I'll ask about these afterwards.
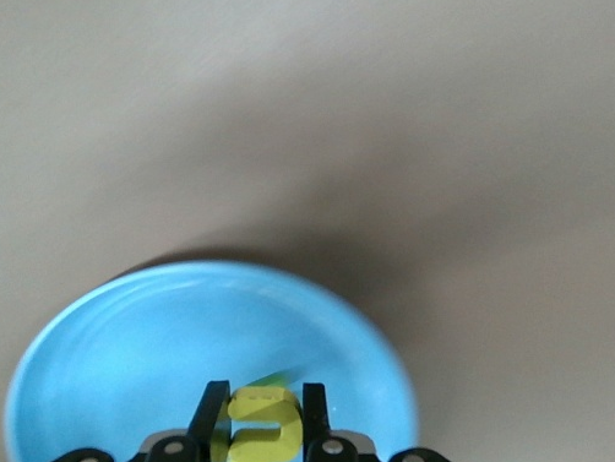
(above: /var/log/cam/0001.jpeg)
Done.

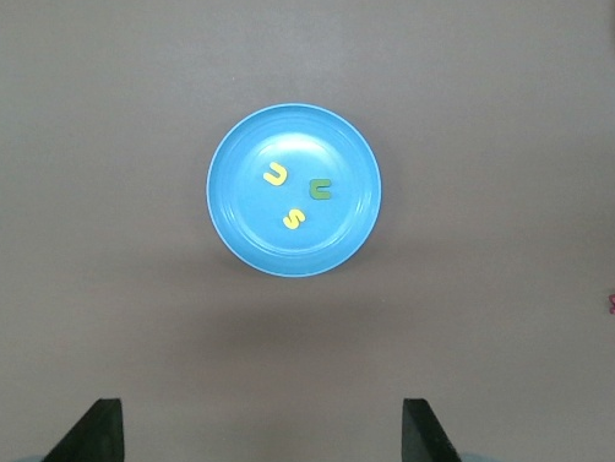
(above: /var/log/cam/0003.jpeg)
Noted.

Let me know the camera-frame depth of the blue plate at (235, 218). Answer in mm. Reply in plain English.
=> Seen from the camera, the blue plate at (235, 218) lies at a depth of 555 millimeters.
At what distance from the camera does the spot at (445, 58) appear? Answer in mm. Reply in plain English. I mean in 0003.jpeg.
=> Relative to the camera, the spot at (445, 58) sits at a depth of 541 millimeters.
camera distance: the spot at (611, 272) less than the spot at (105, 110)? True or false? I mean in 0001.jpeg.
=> False.
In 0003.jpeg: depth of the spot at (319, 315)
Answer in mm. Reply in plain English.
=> The spot at (319, 315) sits 590 millimeters from the camera.
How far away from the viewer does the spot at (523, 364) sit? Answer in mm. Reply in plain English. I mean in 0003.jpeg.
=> Along the camera's viewing axis, the spot at (523, 364) is 613 millimeters out.
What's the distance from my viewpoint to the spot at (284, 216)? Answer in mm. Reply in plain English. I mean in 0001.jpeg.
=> As far as I can tell, the spot at (284, 216) is 223 millimeters from the camera.
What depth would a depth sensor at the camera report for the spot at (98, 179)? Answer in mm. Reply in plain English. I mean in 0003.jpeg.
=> The image puts the spot at (98, 179) at a depth of 550 millimeters.
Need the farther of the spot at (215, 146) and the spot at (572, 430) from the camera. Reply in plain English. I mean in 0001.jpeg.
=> Between the spot at (215, 146) and the spot at (572, 430), the object deeper in the scene is the spot at (572, 430).
